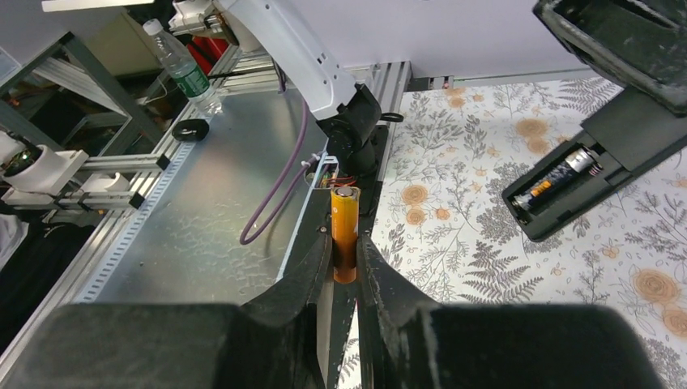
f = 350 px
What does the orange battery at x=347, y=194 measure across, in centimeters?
I'd estimate 1.0 cm.
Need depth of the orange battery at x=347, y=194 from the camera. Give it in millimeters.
It's 130 mm away.
